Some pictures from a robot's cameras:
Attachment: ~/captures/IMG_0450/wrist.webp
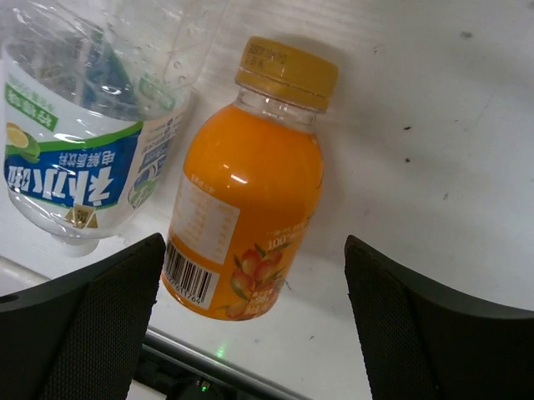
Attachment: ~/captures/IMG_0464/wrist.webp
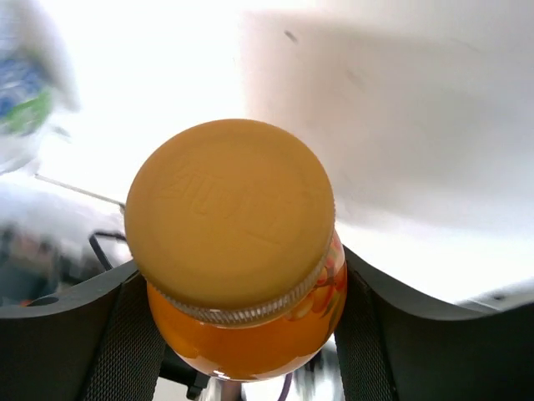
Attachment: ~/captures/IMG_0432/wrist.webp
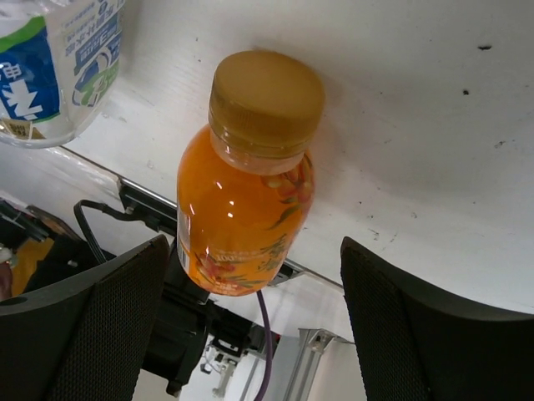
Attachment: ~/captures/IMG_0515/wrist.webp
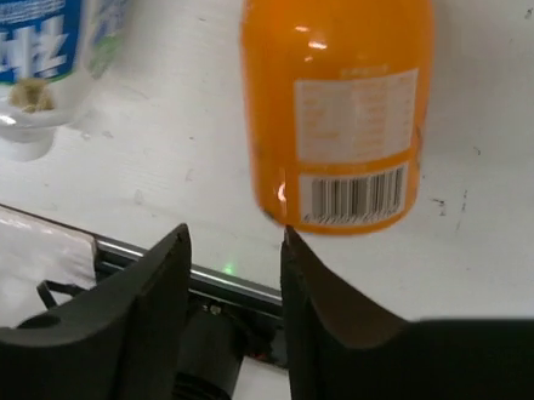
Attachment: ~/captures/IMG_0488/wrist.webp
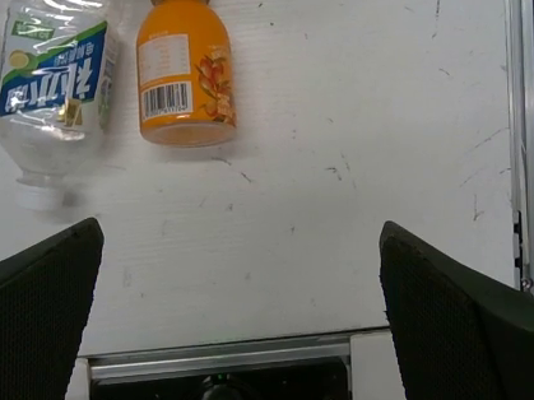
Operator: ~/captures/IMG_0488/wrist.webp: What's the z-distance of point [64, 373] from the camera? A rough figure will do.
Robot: 0.12 meters
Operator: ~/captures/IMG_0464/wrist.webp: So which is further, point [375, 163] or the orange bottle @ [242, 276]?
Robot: Point [375, 163]
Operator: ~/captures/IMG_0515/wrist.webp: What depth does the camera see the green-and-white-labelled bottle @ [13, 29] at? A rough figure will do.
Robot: 0.15 meters
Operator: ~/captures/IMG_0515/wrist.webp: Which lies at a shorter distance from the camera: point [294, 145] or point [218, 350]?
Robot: Point [294, 145]
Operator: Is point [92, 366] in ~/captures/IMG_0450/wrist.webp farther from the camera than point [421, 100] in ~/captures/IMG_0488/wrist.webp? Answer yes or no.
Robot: No
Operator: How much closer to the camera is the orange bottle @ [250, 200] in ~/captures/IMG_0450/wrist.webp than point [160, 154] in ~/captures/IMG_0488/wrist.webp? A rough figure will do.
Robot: 0.25 meters
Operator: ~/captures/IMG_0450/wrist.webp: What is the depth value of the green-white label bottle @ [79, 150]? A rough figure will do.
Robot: 0.13 meters
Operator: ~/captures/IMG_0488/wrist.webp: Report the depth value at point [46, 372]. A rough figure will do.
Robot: 0.11 meters
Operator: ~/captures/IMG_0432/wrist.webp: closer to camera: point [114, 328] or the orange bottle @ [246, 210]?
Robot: Point [114, 328]
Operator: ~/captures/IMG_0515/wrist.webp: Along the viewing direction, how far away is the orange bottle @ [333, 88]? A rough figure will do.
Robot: 0.14 meters
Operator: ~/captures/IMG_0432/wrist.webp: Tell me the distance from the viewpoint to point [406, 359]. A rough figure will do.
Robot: 0.08 meters
